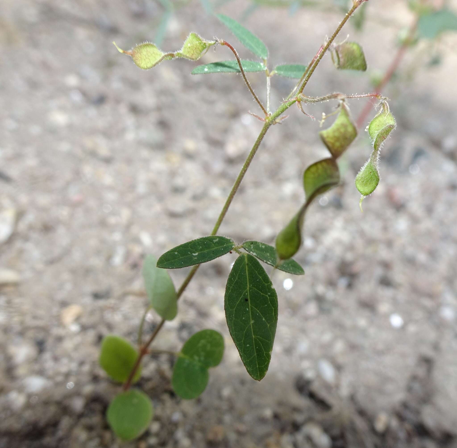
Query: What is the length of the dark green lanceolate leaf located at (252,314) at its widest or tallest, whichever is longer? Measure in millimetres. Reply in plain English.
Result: around 21 millimetres
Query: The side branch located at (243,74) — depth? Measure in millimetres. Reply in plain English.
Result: Somewhere near 105 millimetres.
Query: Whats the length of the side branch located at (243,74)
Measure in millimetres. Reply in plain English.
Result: Roughly 15 millimetres at its longest.
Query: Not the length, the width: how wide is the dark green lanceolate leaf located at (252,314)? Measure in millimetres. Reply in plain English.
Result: I'd put it at 9 millimetres.
